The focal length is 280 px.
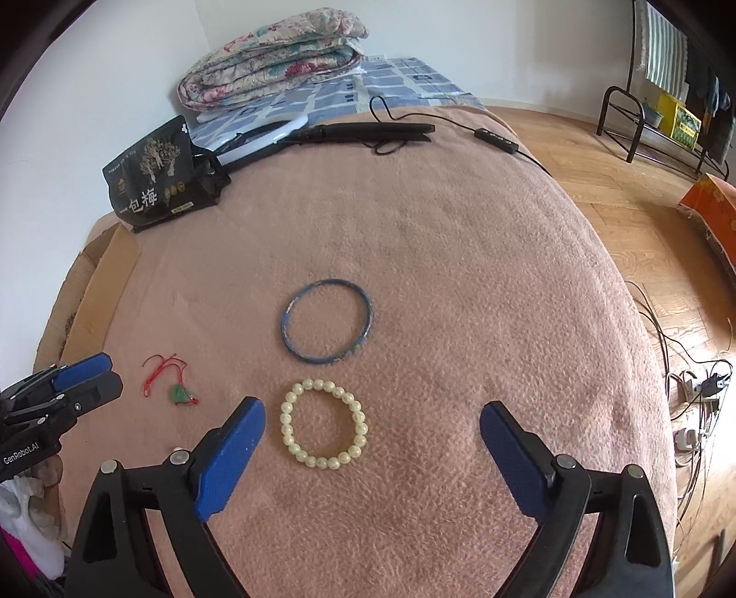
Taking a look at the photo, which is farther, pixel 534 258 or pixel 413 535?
pixel 534 258

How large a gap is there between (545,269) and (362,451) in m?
0.202

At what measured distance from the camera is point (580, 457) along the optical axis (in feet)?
0.426

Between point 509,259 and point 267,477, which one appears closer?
point 267,477

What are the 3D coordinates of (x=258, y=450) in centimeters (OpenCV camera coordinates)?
(-7.6, 8.9, 16.9)

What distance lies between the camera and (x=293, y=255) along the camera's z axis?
0.253 meters

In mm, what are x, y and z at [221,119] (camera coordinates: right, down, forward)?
(-547, -736, 737)

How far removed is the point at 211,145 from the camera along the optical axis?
0.473 m

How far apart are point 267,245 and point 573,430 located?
1.008ft

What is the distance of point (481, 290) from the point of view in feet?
0.670

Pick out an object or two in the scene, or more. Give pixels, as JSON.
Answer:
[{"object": "cream bead bracelet", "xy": [323, 423]}, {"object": "ring light", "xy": [262, 134]}, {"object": "folded quilt", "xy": [276, 55]}, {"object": "thin dark bangle", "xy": [325, 321]}]

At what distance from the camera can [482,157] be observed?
0.304m

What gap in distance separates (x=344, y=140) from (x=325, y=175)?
0.335ft

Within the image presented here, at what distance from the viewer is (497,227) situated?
0.234 metres

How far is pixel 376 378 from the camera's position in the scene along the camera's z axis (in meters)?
0.183

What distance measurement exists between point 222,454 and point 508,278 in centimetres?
21.9

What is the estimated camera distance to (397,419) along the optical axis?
0.168 metres
